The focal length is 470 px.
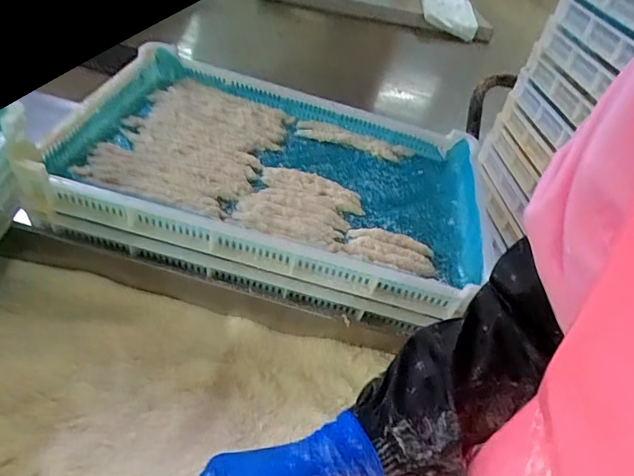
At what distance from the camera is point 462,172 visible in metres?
0.782

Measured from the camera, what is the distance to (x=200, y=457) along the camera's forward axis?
47.4 centimetres

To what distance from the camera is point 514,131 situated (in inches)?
42.51

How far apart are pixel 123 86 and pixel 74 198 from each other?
24.2 cm

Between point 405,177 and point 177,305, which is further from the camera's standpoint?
point 405,177

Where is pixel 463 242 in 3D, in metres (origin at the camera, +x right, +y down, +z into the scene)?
(0.200, 0.006, 0.644)

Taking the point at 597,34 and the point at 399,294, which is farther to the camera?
the point at 597,34

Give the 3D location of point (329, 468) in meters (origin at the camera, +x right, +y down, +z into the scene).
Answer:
(0.009, 0.164, 0.337)

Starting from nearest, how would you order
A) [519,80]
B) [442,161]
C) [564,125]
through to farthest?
[442,161]
[564,125]
[519,80]

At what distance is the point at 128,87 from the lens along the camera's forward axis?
2.363 ft

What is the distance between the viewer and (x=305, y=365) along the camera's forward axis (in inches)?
23.45

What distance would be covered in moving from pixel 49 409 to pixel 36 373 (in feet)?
0.144

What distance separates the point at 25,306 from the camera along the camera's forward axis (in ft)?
1.804

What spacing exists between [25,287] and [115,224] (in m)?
0.138

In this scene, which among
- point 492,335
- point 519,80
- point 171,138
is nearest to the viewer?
point 492,335

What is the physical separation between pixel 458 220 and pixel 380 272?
0.671ft

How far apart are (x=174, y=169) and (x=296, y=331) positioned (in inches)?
10.51

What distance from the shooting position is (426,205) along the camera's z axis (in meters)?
0.712

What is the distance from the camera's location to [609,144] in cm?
23.6

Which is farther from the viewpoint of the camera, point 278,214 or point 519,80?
point 519,80

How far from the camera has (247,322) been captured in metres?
0.608

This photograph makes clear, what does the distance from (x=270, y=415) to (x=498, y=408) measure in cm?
25.6

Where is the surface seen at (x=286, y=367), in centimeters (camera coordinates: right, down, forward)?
(-3.9, 16.2, 59.3)
